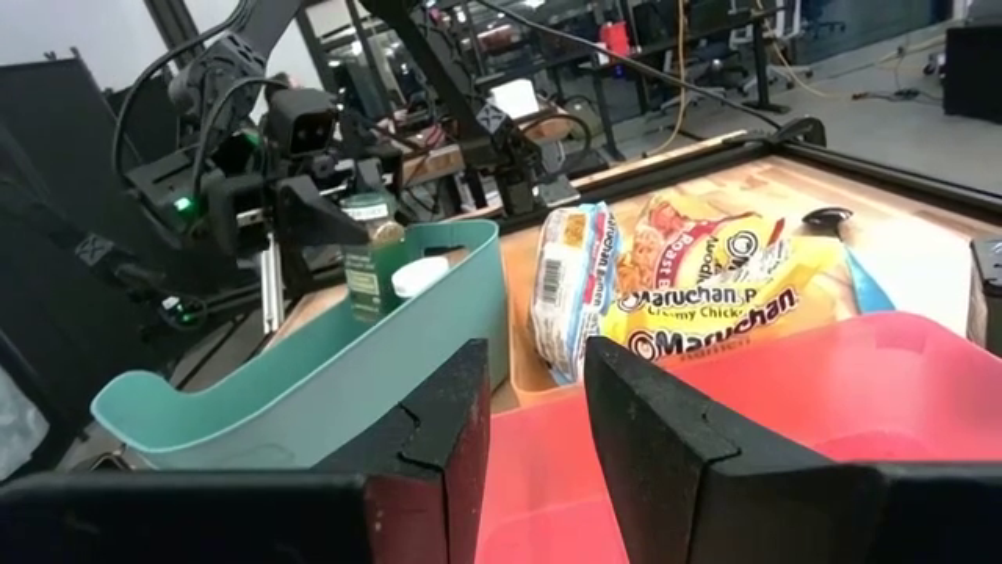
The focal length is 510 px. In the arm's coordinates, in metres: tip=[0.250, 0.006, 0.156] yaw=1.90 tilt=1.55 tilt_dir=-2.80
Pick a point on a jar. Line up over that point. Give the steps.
Jar: pixel (373, 257)
Where the gripper would land: below the image
Offset right in the image ≈ -0.137 m
Offset up in the image ≈ 0.307 m
Image right, in the arm's axes = (cos(yaw), sin(yaw)) = (cos(1.90), sin(1.90)) = (-0.323, 0.946)
Image up, in the arm's axes = (-sin(yaw), cos(yaw)) = (-0.946, -0.323)
Move = offset right × image right + offset up × image up = -0.137 × (-0.323, 0.946) + 0.307 × (-0.946, -0.323) = (-0.246, -0.229) m
New position = tip + move = (0.250, 0.006) + (-0.246, -0.229) = (0.004, -0.223) m
Distance to move = √((-0.246)² + (-0.229)²) = 0.336 m
Already lined up (within 0.02 m)? 0.336 ≥ 0.02, so no
